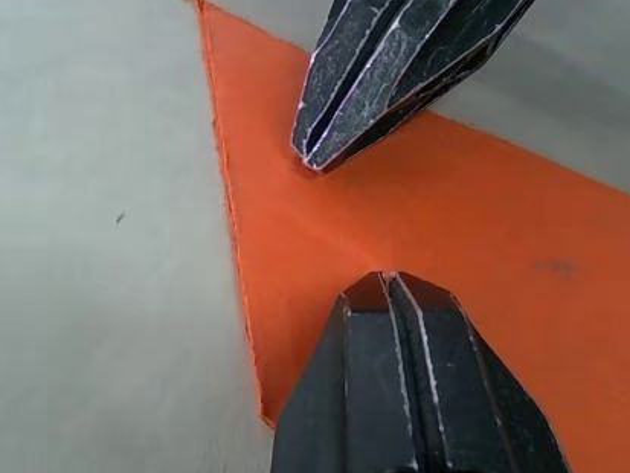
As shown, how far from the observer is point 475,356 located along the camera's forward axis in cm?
6.8

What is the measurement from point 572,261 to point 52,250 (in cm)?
9.3

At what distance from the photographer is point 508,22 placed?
0.314ft

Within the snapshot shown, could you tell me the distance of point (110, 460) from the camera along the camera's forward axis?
8.5cm

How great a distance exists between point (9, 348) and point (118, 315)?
1.6cm

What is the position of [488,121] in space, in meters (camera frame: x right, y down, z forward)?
(0.038, -0.025, 0.131)

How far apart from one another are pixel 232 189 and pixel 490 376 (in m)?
0.062

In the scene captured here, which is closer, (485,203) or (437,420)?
(437,420)

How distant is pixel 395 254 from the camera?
104 millimetres

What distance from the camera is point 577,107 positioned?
0.455 ft

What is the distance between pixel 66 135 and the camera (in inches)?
4.62

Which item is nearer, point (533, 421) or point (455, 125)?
point (533, 421)

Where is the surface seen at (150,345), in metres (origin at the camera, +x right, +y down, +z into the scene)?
(-0.026, 0.017, 0.096)

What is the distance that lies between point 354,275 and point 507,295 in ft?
0.090

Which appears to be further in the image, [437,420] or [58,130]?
[58,130]

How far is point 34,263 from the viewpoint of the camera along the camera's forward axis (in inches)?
4.00

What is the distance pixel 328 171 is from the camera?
0.374 ft

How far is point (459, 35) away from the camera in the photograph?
97 millimetres

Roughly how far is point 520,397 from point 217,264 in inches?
2.22

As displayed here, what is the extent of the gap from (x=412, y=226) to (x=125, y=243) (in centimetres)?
5.0

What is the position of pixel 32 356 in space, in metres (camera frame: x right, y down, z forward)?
(-0.043, 0.018, 0.093)
